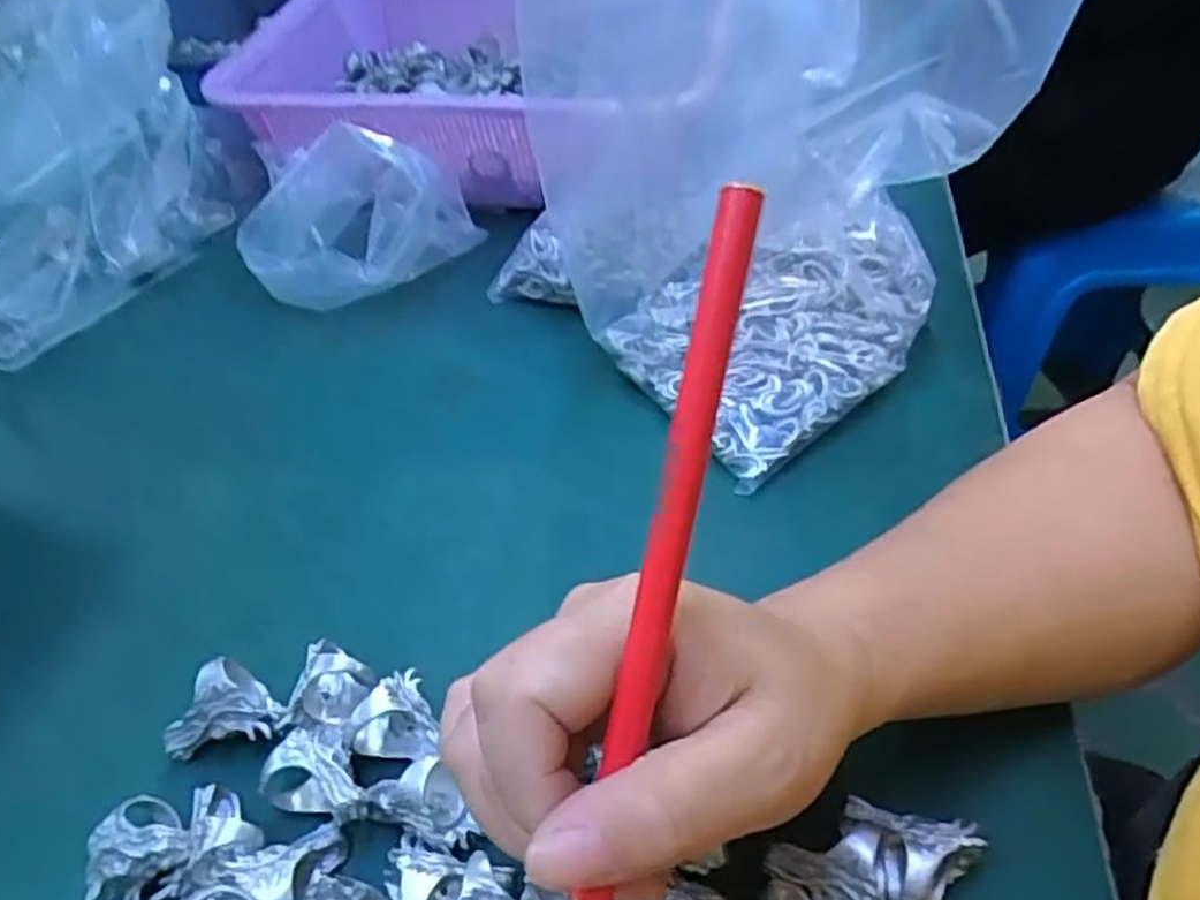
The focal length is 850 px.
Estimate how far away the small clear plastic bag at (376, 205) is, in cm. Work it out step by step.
Edge pixels: (262, 284), (453, 176)
Real span ≈ 12.3 cm
Span in the image = √((453 - 262)² + (284 - 176)²) = 219 px
Distance from the camera = focal length × real span / span in the image = 850 × 12.3 / 219 = 47.7 cm
